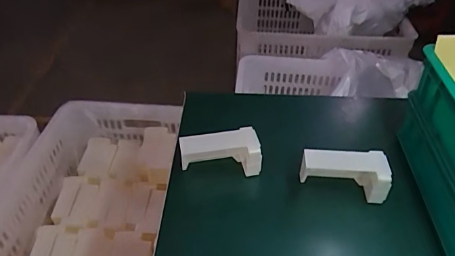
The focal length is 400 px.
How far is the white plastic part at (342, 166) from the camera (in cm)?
53.2
